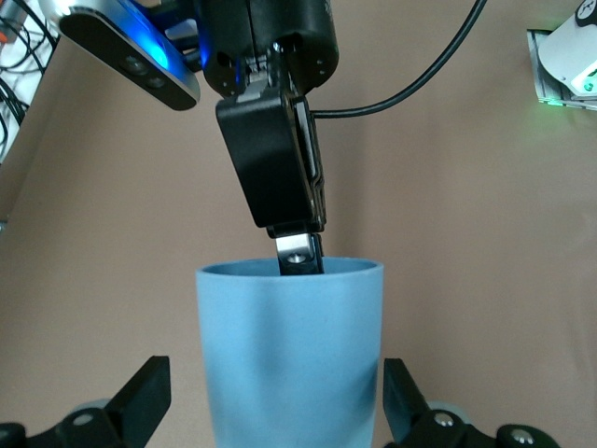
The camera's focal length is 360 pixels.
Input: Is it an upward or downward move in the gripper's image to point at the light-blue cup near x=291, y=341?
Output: Up
